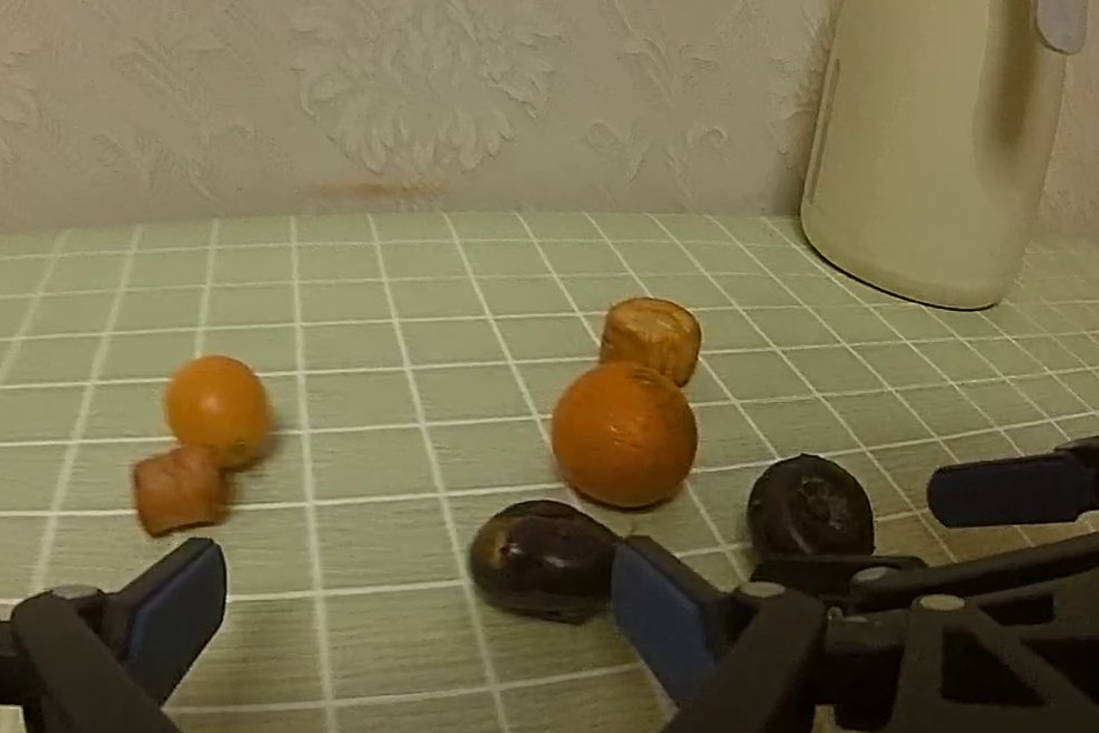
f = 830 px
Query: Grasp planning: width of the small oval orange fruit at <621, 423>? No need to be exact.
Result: 0.04m.
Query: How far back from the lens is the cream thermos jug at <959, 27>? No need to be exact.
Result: 0.30m.
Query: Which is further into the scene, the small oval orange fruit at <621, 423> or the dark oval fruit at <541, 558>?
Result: The small oval orange fruit.
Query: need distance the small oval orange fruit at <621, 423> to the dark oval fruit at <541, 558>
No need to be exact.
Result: 0.05m.
